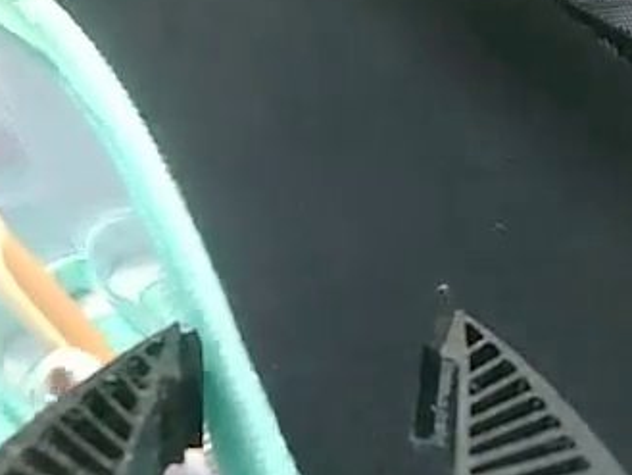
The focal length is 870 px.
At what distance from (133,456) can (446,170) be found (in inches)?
12.70

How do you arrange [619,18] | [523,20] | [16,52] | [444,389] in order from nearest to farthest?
[444,389] < [16,52] < [523,20] < [619,18]

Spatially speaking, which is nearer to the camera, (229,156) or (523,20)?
(229,156)

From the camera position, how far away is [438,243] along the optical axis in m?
0.386

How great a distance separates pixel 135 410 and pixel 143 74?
0.312 meters

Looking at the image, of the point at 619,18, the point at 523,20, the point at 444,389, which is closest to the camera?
the point at 444,389

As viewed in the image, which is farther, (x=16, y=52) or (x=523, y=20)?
(x=523, y=20)

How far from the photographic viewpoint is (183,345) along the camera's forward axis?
0.447 ft

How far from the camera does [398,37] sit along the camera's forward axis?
0.458 meters

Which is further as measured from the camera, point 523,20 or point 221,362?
point 523,20

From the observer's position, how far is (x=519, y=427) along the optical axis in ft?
0.350

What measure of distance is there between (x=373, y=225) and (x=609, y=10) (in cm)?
40.2

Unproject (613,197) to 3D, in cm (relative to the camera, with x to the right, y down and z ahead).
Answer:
(14.1, -1.9, 42.5)

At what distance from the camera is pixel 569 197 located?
41.9cm

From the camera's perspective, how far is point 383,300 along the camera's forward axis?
1.191 ft

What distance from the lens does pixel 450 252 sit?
38.5 centimetres

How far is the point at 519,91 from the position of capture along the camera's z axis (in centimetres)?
45.3

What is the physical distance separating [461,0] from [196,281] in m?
0.383

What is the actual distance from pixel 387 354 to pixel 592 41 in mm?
243

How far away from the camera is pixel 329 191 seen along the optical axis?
15.37 inches

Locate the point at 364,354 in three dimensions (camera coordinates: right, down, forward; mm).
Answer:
(19, 46, 347)

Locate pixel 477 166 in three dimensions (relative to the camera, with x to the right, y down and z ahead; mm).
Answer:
(76, -34, 418)

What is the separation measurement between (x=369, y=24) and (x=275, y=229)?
0.147 m
